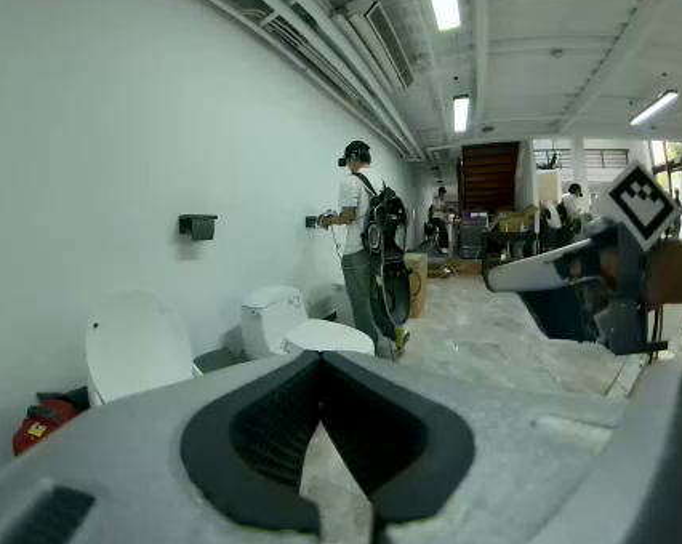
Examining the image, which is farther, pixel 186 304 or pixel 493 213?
pixel 493 213

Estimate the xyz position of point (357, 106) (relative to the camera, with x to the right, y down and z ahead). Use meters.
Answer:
(0.256, -2.132, 2.690)

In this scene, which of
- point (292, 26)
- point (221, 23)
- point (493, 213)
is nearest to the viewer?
point (221, 23)

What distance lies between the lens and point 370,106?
2.77 m

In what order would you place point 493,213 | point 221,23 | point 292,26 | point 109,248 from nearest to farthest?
point 109,248 → point 221,23 → point 292,26 → point 493,213

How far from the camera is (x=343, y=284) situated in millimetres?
2357

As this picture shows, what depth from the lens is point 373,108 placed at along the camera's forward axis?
2642 mm

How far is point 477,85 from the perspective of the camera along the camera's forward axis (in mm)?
2215

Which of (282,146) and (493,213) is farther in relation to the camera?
(493,213)

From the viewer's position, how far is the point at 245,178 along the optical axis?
1.44 m

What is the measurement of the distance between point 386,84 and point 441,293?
2977mm

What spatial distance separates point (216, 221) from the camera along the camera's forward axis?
4.258 ft

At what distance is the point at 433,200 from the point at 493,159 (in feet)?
5.22

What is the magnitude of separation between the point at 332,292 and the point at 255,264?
38.79 inches

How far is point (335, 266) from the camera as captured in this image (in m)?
2.65

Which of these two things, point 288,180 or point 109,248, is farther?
point 288,180

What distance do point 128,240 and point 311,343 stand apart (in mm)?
1018

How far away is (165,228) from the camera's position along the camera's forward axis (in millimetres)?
1024

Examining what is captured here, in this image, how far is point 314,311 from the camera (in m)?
2.34

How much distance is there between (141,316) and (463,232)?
531.4cm

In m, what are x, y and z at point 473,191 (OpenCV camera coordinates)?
(2.858, -1.646, 4.689)

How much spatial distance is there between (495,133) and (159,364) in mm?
5380

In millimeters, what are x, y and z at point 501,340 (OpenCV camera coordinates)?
(1520, 678, 2105)
